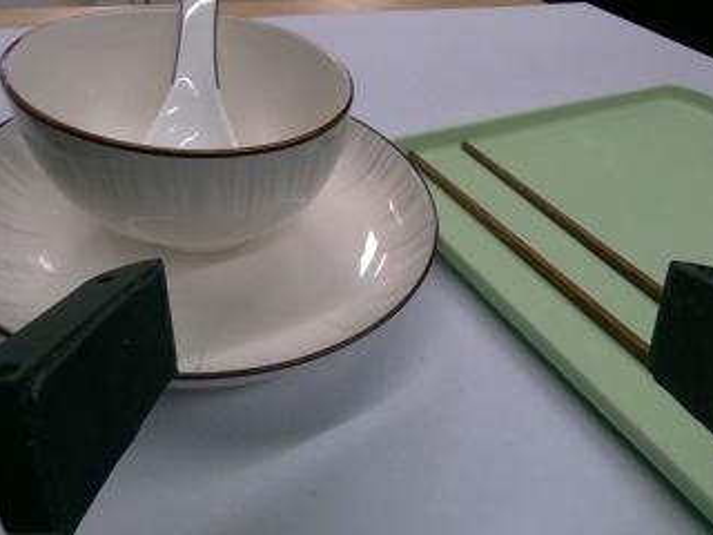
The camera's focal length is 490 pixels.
depth reading for the white ceramic plate at (x=186, y=273): 0.19 m
